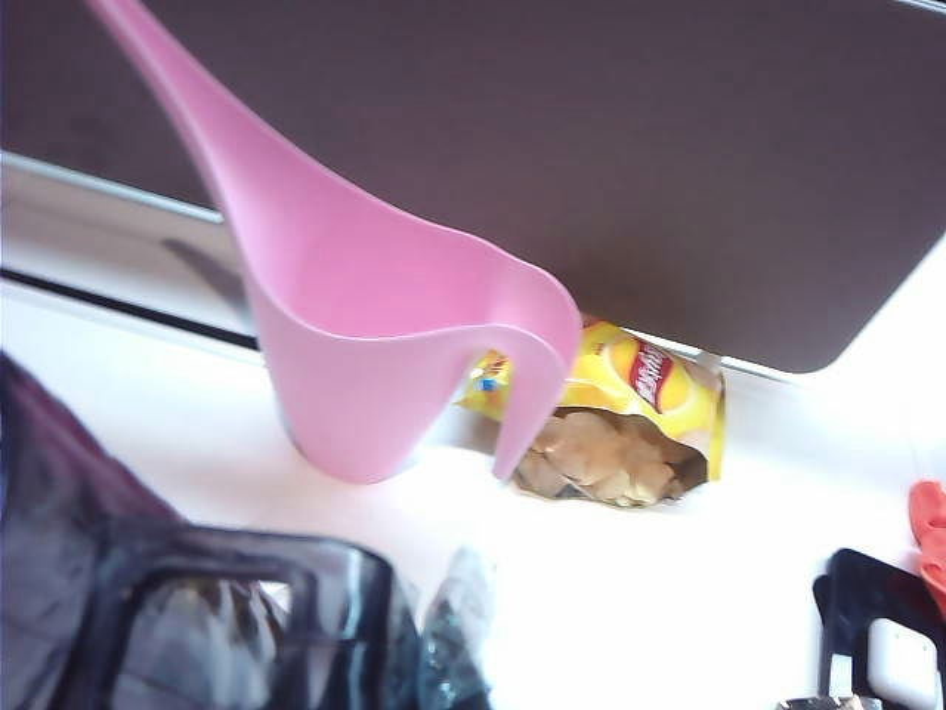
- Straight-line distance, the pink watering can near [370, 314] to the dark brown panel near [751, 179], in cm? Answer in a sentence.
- The distance is about 30.2 cm.
